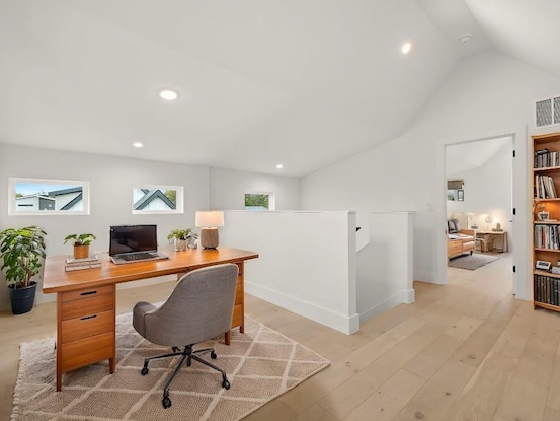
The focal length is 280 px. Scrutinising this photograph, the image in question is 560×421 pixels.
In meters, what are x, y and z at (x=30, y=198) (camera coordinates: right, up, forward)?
(-3.18, 0.16, 3.64)

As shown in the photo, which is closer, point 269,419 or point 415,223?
point 269,419

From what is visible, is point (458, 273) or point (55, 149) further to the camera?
point (458, 273)

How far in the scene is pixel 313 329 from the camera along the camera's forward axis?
109 inches

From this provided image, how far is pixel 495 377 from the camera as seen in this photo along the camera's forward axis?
1.91 meters

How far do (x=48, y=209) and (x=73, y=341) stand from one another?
2638mm

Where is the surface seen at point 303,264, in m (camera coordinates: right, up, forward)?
(0.27, -0.61, 3.15)

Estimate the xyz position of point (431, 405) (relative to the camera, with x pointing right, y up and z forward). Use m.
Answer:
(0.93, -1.19, 1.66)

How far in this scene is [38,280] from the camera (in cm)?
367

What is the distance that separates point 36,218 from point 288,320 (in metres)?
3.41

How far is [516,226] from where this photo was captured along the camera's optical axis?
3555 mm

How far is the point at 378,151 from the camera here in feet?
16.9

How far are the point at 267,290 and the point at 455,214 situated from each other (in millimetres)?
7193

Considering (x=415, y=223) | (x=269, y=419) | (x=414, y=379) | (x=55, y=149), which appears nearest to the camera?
(x=269, y=419)

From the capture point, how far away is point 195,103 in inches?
120

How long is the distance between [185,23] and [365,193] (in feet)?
13.7

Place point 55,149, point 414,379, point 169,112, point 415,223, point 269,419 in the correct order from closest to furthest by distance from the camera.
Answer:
point 269,419, point 414,379, point 169,112, point 55,149, point 415,223

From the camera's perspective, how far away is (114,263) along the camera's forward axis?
2207mm

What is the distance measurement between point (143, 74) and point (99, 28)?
48 centimetres

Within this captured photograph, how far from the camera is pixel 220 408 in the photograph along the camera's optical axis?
1684 mm

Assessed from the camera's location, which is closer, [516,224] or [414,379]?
[414,379]

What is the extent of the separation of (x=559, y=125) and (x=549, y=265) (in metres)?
1.68

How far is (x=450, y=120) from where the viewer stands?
4160 millimetres
